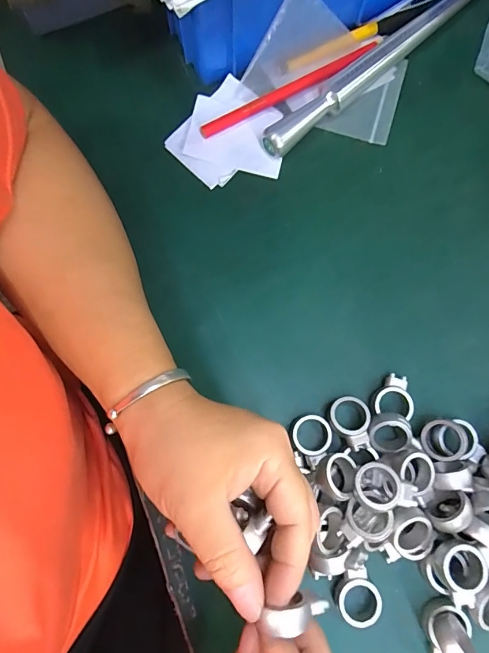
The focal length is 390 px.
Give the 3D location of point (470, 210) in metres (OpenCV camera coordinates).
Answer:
(0.171, -0.087, 0.298)

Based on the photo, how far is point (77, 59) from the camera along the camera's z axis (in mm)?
314

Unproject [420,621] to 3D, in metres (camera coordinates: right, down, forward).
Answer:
(0.107, 0.180, 0.240)

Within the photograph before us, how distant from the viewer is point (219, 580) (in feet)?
0.555

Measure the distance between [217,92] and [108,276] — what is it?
0.592ft

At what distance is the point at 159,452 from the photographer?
7.29 inches

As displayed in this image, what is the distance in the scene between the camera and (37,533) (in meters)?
0.192

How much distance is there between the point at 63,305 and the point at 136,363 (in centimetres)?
5.1

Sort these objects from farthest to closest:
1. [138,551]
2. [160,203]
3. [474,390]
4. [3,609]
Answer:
1. [138,551]
2. [160,203]
3. [474,390]
4. [3,609]

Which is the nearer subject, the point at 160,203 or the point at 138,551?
the point at 160,203

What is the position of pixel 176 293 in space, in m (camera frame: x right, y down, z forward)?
(-0.049, -0.024, 0.285)

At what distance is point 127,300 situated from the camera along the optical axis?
0.222m

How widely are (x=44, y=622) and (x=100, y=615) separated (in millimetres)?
148

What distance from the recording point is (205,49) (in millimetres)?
300

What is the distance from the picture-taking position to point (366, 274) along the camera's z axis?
0.923 feet

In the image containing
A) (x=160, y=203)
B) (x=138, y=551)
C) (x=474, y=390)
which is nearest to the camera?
(x=474, y=390)

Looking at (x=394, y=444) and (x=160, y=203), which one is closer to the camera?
(x=394, y=444)

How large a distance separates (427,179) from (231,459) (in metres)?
0.255

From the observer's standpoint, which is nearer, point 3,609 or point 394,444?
point 3,609

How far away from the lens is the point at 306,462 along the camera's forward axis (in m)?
0.251

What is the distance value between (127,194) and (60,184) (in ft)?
0.278

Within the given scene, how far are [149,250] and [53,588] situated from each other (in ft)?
0.703

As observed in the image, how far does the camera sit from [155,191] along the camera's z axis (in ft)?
0.983
